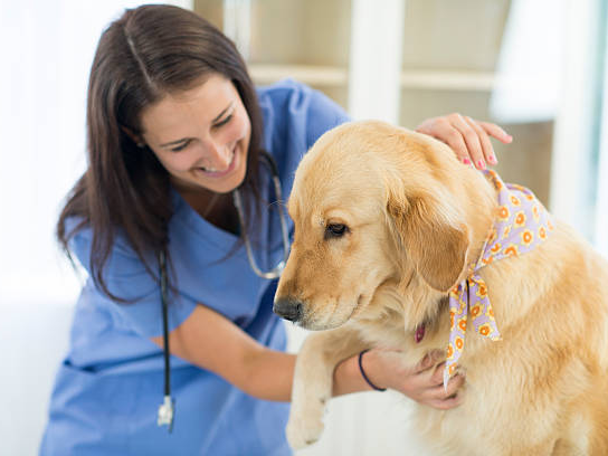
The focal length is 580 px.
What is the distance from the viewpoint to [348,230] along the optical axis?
0.88m

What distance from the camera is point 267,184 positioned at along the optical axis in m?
1.41

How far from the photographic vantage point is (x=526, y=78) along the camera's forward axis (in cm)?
227

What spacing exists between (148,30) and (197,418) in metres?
0.94

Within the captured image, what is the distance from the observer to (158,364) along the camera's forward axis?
148cm

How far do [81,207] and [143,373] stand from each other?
469mm

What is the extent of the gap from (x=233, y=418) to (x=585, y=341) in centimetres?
94

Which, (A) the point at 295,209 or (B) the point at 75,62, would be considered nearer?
(A) the point at 295,209

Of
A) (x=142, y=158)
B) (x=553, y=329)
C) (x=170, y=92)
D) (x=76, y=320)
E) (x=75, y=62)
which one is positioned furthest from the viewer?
(x=75, y=62)

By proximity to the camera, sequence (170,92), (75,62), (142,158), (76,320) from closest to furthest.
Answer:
(170,92), (142,158), (76,320), (75,62)

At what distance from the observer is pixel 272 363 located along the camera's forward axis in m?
1.25

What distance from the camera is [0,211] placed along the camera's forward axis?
6.85 feet

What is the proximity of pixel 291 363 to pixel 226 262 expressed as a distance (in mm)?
309

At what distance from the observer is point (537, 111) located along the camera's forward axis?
90.1 inches

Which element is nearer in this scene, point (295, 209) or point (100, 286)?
point (295, 209)

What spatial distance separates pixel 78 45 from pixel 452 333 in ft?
5.81

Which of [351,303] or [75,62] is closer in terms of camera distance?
[351,303]

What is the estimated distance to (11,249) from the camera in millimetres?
2122

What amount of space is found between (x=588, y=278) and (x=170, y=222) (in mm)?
910

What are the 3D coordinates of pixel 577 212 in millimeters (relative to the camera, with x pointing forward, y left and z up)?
(2294, -1092, 60)

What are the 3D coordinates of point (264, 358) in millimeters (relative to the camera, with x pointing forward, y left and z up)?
(1263, 87, -285)

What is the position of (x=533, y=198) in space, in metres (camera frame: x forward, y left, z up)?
(0.96, -0.38, 0.05)

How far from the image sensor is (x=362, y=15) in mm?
2108
